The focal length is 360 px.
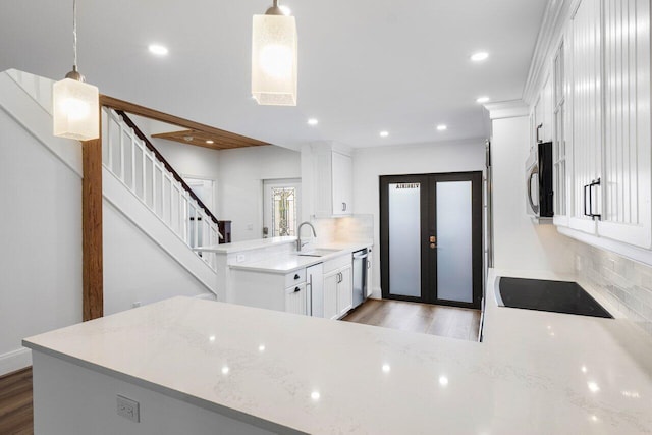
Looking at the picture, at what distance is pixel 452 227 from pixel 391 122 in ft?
6.45

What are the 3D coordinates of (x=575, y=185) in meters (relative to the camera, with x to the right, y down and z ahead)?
(1.05, -0.13, 1.51)

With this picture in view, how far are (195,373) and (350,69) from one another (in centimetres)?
213

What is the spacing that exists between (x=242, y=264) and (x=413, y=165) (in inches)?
118

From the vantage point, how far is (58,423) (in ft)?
4.34

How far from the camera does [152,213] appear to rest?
13.2ft

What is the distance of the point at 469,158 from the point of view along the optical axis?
4941mm

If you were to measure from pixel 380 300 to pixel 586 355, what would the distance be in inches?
170

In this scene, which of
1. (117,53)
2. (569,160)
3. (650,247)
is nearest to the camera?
(650,247)

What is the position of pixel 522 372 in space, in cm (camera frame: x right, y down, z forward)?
(58, 46, 105)

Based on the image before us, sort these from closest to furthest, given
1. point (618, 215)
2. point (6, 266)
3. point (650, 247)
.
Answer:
1. point (650, 247)
2. point (618, 215)
3. point (6, 266)

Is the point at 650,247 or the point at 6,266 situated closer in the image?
the point at 650,247

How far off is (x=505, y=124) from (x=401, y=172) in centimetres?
225

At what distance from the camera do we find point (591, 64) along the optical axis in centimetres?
124

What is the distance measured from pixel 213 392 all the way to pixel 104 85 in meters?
2.69

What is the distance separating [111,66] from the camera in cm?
239

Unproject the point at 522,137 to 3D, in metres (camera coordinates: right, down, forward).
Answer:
(1.69, -0.69, 3.07)

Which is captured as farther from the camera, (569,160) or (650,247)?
(569,160)

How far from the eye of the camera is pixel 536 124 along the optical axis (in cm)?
259

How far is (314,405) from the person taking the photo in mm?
865

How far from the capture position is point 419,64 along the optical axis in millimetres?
2395

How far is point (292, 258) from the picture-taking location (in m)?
4.05

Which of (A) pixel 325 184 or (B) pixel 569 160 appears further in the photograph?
(A) pixel 325 184
